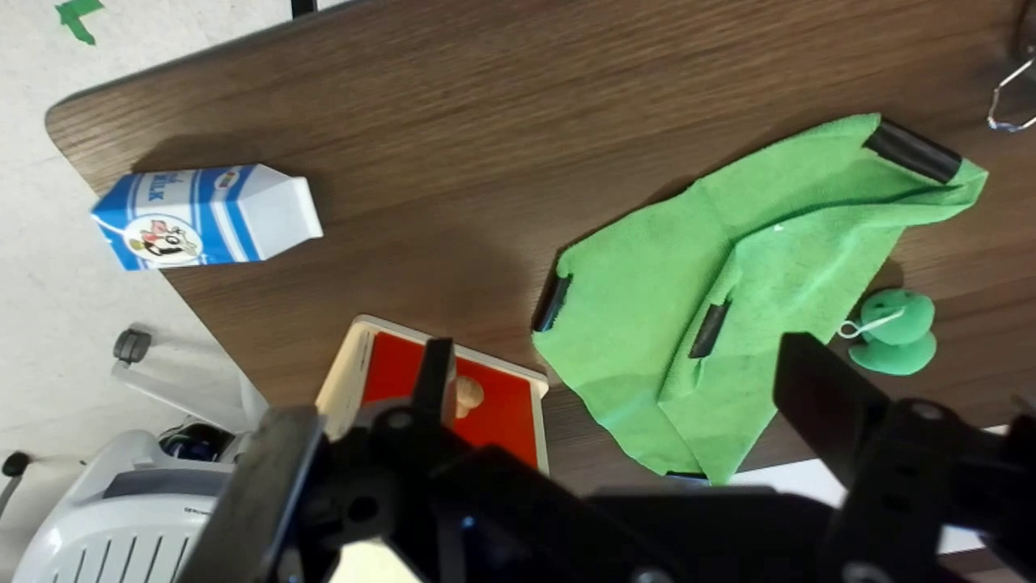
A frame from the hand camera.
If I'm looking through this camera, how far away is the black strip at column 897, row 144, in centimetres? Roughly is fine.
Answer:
33 cm
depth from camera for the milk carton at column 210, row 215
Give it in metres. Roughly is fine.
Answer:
0.31 m
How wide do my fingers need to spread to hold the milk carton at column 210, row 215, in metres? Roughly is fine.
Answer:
0.05 m
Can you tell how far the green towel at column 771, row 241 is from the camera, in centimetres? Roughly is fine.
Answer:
37 cm
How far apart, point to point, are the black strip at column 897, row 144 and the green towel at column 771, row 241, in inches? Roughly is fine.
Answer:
3 in
